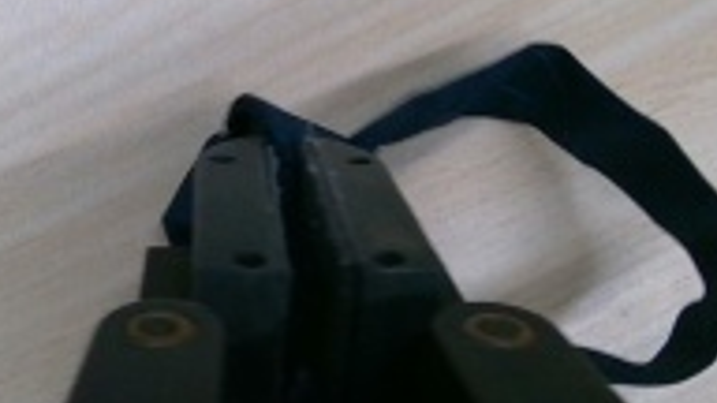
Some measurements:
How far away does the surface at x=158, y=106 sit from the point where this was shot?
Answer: roughly 12.2 cm
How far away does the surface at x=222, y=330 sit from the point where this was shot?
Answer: roughly 7.4 cm
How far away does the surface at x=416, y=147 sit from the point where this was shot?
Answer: roughly 13.3 cm
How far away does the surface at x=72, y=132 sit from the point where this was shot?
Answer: roughly 11.8 cm
